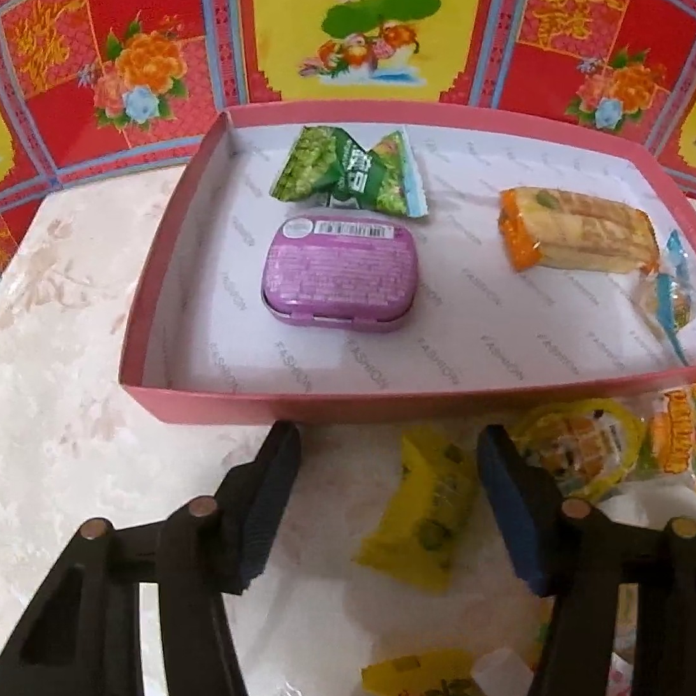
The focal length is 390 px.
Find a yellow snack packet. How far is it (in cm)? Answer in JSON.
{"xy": [424, 515], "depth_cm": 10.1}
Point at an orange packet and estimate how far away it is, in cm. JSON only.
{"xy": [694, 436], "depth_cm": 9.5}
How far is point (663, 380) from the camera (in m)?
0.118
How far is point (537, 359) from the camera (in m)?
0.150
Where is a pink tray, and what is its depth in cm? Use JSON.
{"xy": [336, 401], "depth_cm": 10.5}
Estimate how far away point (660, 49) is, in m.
0.154
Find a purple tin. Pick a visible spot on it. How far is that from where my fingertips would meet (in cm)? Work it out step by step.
Where the fingertips would meet: at (384, 430), depth ≈ 13.1 cm
Purple tin: at (341, 275), depth ≈ 14.2 cm
Forward = object depth − fingertip depth = 14.2 − 13.1 = 1.1 cm
Right of the fingertips ≈ -1.6 cm
Down from the fingertips ≈ -5.5 cm
Straight-line distance = √(forward² + right² + down²) = √(1.1² + (-1.6)² + (-5.5)²) = 5.8 cm
